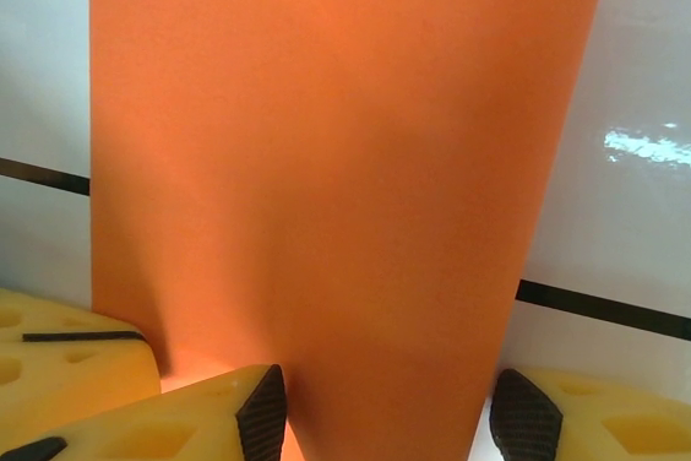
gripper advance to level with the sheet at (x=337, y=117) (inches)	0.5
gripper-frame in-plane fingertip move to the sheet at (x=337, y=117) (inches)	0.4 to the left and 2.0 up
